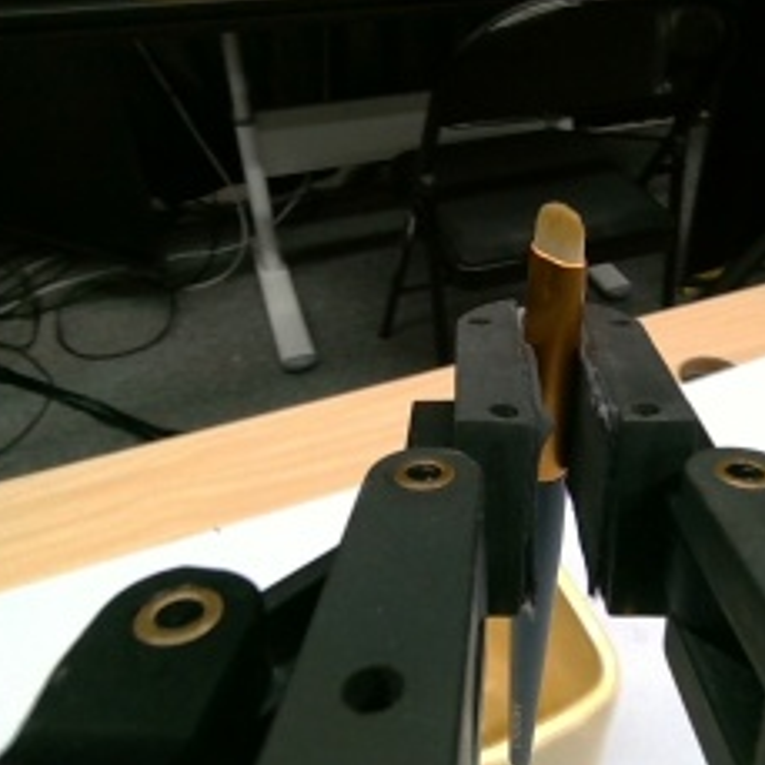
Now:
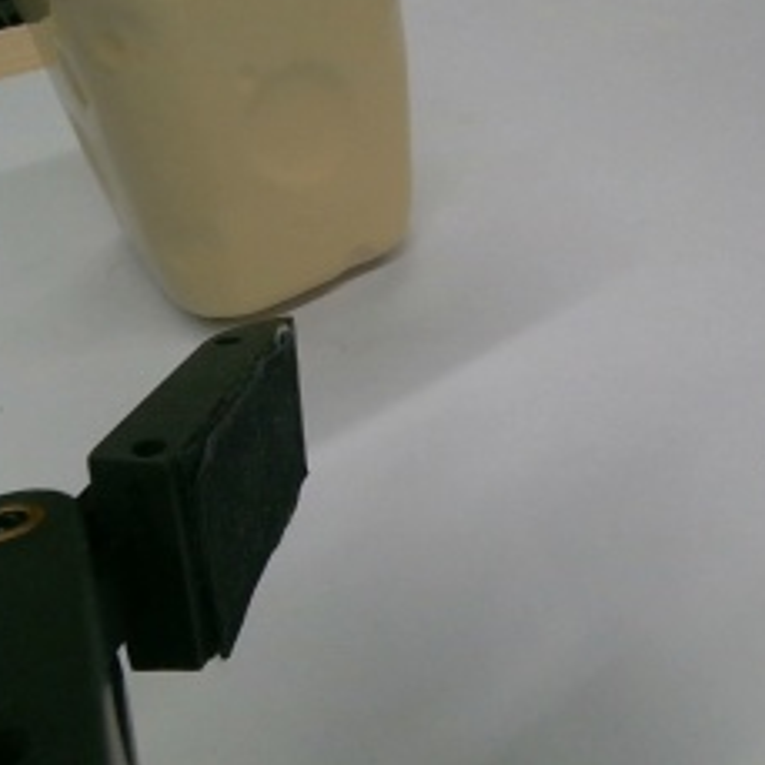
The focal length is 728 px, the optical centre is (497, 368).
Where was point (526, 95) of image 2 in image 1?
hidden
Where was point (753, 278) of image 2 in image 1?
out of view
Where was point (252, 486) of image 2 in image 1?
on the gripper
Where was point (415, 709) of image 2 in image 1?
out of view
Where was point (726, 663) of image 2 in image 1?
out of view
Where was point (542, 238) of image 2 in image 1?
out of view
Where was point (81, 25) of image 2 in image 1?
out of view
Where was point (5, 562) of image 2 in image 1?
on the gripper
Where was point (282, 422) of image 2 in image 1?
on the gripper
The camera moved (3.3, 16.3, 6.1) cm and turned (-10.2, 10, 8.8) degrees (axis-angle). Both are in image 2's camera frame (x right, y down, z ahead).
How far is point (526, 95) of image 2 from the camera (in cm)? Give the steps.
Same point in image 1: hidden, so can't triangulate
Depth by eye ≈ 32.7 cm
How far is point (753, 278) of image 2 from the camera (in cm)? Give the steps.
Same point in image 1: out of view, so can't triangulate
Depth by eye ≈ 25.2 cm
